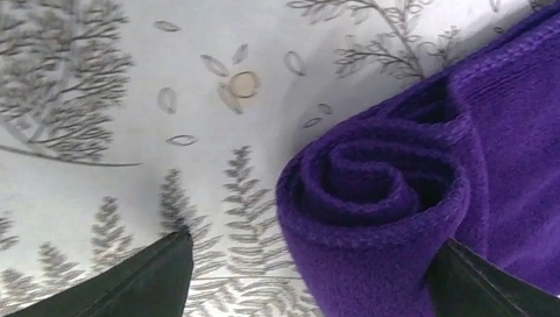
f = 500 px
i need the depth for the tight coil at 380,204
Answer in centimeters. Number only. Answer: 13.0
Can you measure the tight coil at 380,204 to the surface at 231,138, in centimeters? Number only. Answer: 4.4
Would you say the surface at 231,138 lies more than 20 centimetres from where the camera is? Answer: No.
Depth reading at the surface at 342,225, in centimeters? Number only. Answer: 13.3
Estimate depth: the surface at 164,142. Answer in centimeters. Number only. Answer: 13.0
Q: distance between the surface at 11,56 and the surface at 342,225, in centimeters? Number only. Answer: 8.5
Quick check: how far is the surface at 518,21 from the surface at 15,244, in centimeters? Number only. Answer: 15.5
